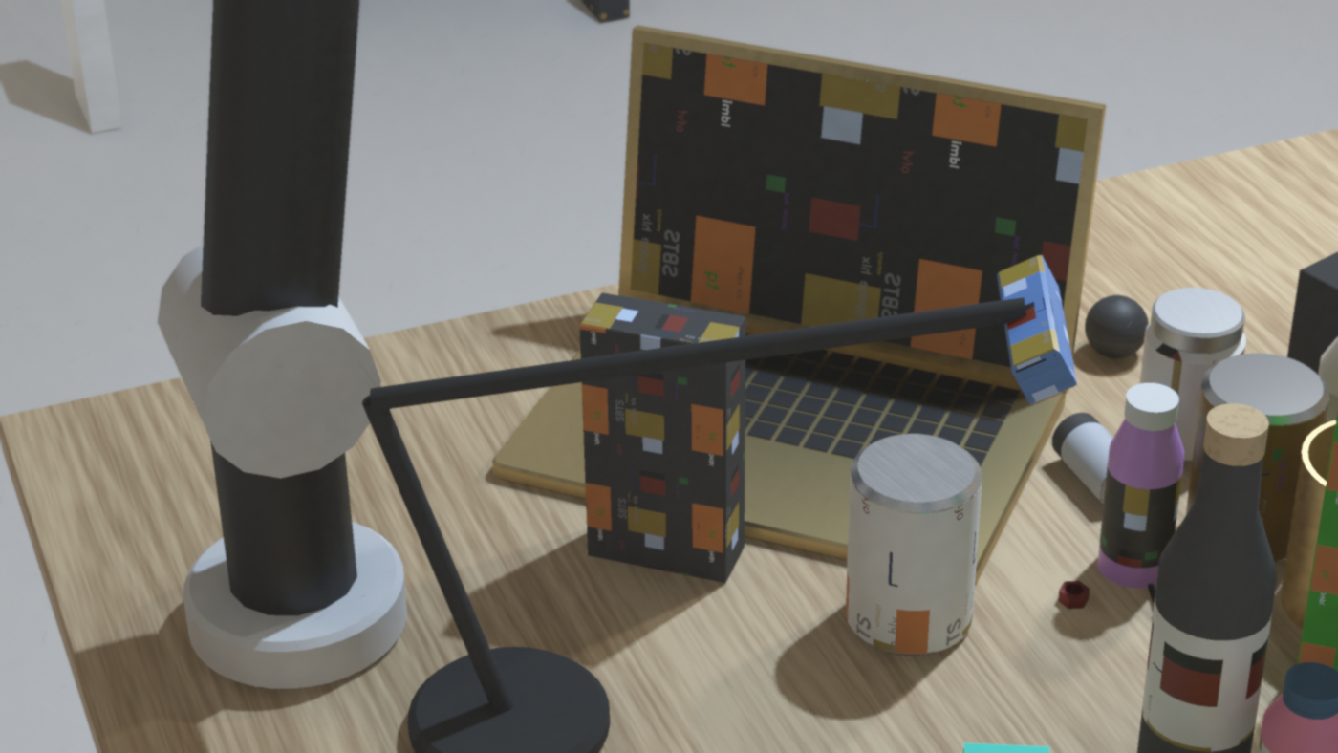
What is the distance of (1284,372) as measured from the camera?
154.1cm

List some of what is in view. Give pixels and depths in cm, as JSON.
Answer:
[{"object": "nut", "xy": [1073, 594], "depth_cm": 153.0}, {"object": "ball", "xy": [1116, 326], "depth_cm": 172.7}]

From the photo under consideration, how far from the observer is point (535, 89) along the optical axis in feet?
12.747

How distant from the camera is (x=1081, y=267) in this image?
1667 mm

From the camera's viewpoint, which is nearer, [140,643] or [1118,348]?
[140,643]

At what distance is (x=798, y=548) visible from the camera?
1.581m

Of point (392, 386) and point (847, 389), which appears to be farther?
point (847, 389)

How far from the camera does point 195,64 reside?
3.967 m

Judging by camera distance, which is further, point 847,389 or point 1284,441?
point 847,389

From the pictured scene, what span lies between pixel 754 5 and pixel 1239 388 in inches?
104.90

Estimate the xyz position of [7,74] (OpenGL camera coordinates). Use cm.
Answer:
(-100.5, 45.9, -394.7)

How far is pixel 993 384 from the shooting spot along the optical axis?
170.9 centimetres

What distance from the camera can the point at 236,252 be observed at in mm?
1355

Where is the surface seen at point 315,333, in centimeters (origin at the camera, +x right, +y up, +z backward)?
(-18.6, 2.2, -136.7)

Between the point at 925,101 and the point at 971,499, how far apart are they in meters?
0.327

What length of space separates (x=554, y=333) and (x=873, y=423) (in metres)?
0.249

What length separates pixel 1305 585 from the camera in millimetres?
1498

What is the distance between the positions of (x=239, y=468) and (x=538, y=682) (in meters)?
0.205
